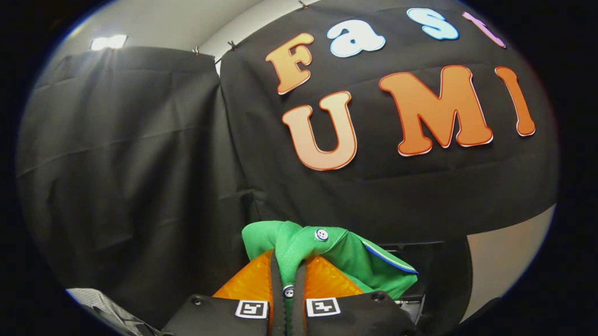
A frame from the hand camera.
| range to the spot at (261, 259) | 0.117 m |
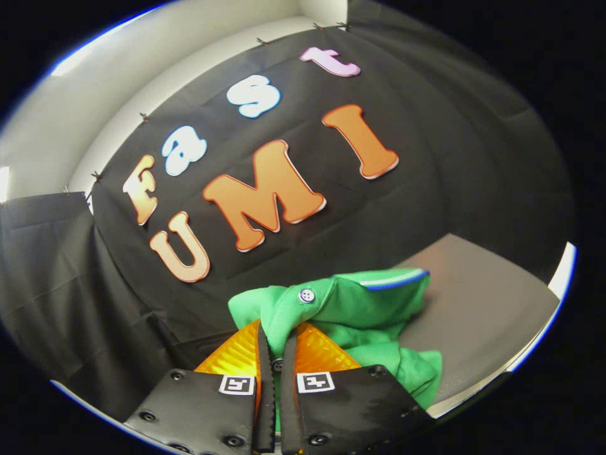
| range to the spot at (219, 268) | 0.788 m |
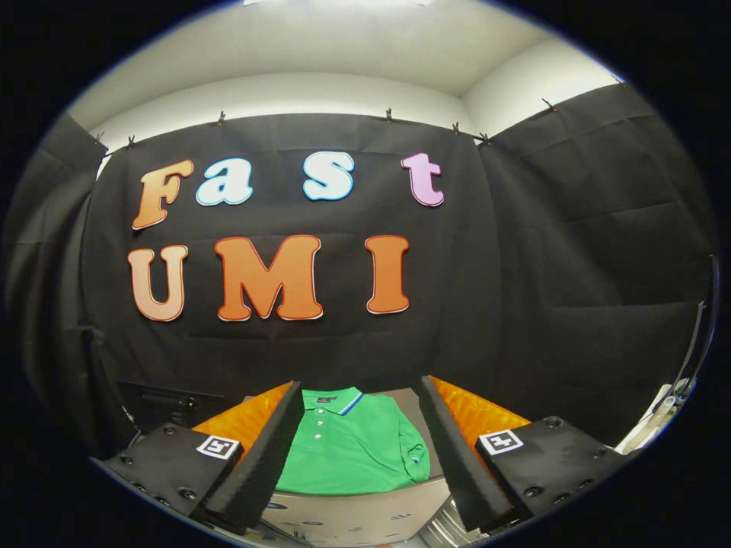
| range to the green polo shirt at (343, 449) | 0.293 m |
